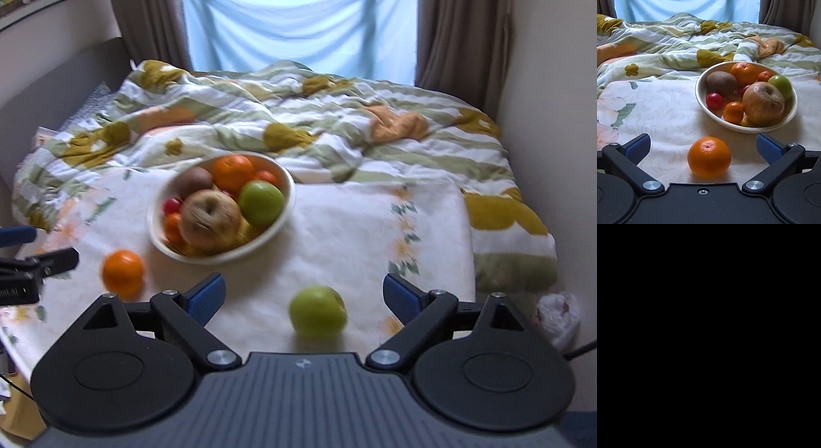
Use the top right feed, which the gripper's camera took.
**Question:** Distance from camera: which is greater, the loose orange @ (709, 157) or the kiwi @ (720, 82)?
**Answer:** kiwi

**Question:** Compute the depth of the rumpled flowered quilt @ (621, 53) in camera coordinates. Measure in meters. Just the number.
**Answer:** 0.81

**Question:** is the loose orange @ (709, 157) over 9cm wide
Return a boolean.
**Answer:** False

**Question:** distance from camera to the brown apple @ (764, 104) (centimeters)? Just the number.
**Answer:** 25

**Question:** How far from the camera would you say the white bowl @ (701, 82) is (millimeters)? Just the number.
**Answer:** 333

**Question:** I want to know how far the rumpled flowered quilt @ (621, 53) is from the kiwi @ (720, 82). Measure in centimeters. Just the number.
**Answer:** 70

